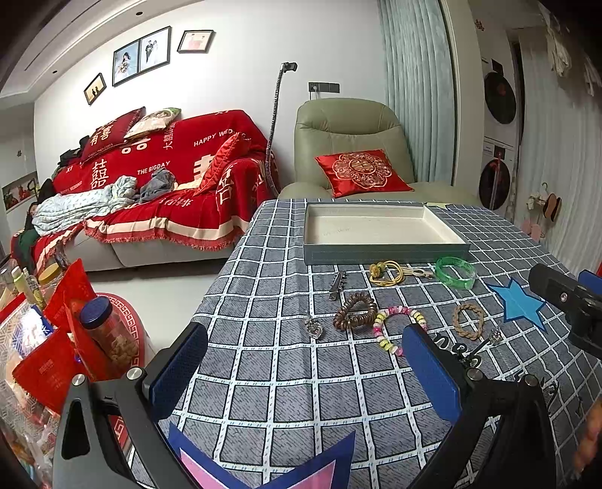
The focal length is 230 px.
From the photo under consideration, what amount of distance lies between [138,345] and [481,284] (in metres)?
0.720

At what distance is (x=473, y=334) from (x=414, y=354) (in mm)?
186

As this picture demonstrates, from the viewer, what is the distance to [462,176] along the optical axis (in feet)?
3.904

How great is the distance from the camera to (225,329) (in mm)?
247

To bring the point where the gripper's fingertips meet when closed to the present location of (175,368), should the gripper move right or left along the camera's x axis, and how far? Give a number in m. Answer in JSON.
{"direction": "left", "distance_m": 0.049}

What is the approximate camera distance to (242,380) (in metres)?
0.191

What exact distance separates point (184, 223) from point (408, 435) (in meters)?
1.162

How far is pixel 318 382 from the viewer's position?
0.187m

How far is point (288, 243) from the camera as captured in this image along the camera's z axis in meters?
0.423

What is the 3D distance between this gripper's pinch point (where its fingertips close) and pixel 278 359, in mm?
110

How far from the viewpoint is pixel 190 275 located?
4.282ft

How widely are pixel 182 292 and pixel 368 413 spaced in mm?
1265

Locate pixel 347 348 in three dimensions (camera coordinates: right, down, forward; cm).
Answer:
(4.4, 9.2, 21.8)

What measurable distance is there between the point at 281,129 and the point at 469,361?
1902mm

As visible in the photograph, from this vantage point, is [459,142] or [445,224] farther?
[459,142]

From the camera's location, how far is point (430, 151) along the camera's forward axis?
121.1cm

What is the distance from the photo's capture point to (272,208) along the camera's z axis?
58.9cm

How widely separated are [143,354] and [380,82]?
90.66 inches

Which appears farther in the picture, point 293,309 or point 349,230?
point 349,230

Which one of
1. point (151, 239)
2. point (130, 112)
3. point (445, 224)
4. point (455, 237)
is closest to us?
point (455, 237)

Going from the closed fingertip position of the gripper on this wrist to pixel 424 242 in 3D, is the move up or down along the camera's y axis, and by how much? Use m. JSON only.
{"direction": "up", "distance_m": 0.064}

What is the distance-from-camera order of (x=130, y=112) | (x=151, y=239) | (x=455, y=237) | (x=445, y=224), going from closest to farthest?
(x=455, y=237) < (x=445, y=224) < (x=151, y=239) < (x=130, y=112)

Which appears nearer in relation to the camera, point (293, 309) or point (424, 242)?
point (293, 309)

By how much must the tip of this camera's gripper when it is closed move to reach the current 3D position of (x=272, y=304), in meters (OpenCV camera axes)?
(-0.038, 0.024, 0.156)

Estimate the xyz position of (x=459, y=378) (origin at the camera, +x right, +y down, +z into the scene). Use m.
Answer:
(0.054, 0.042, 0.059)

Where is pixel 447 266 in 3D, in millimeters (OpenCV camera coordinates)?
(240, 15, 333)

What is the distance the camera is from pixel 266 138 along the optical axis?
1.684 metres
